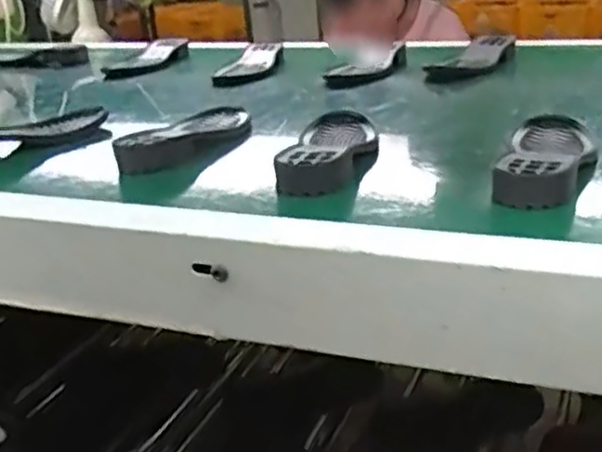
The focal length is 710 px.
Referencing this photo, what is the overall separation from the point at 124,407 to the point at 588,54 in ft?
2.499

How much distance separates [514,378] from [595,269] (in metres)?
0.084

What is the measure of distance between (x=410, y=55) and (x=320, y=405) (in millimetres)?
518

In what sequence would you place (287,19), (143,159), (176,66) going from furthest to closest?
(287,19) > (176,66) > (143,159)

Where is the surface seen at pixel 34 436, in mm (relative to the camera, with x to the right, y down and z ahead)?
(-318, 253, 876)

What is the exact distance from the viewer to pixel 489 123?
728 millimetres

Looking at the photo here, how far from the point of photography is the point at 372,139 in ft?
2.182

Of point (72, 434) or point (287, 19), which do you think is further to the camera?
point (287, 19)

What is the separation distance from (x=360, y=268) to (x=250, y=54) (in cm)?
73.9

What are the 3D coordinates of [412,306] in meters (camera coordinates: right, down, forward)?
(0.070, 0.050, 0.439)

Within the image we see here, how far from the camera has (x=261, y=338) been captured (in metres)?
0.496

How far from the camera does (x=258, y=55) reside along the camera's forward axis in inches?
43.59

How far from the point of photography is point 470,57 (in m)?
0.983

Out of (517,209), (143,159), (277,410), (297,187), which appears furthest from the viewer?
(277,410)

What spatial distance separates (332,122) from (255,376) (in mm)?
364

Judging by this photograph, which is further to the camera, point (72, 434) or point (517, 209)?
point (72, 434)

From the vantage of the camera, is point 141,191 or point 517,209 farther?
point 141,191

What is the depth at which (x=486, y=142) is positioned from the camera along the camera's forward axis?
2.187ft

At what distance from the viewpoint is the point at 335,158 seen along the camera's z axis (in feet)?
1.899

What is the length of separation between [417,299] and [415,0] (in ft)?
4.653

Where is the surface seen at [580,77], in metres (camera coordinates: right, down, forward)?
(0.347, -0.185, 0.864)

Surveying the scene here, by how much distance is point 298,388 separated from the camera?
2.983 ft

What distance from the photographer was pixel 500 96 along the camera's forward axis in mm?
824
